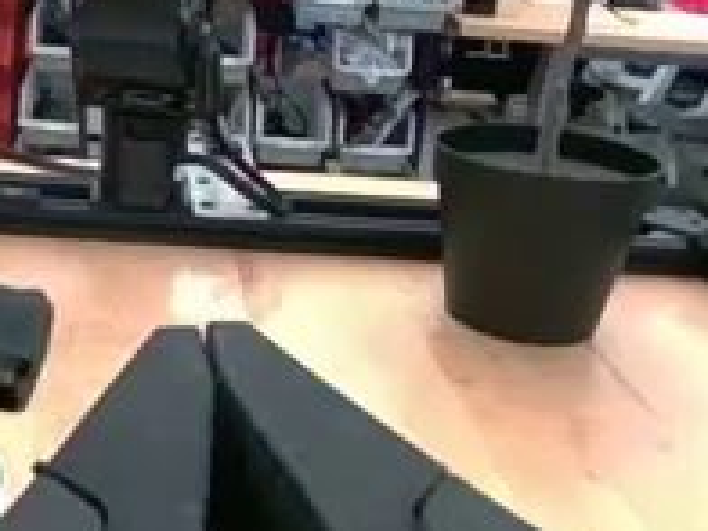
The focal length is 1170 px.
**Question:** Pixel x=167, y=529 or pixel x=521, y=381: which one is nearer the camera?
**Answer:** Pixel x=167, y=529.

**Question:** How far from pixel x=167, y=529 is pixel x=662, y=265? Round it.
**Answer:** About 30 inches.

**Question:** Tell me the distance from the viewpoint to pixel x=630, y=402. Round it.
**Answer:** About 24 inches.

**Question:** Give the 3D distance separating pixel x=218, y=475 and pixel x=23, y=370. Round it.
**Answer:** About 8 inches.

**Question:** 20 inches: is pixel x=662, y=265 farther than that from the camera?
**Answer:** Yes.

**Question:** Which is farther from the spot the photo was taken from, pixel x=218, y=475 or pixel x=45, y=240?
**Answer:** Pixel x=45, y=240.

